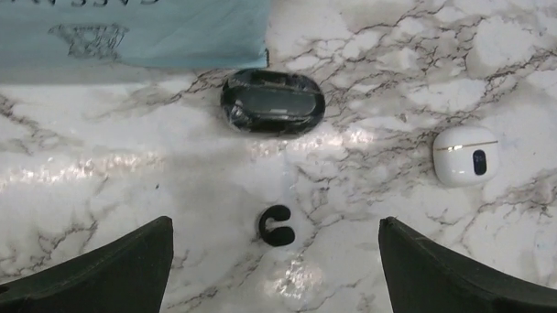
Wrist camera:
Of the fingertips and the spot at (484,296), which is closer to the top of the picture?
the fingertips
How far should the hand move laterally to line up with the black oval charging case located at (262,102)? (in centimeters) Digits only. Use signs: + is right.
-1.1
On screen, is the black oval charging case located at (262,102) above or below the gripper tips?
above
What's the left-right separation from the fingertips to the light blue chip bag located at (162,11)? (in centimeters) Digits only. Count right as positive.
-5.3
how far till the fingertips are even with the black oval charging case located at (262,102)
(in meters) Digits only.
0.092
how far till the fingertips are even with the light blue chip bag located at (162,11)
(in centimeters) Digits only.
8.3
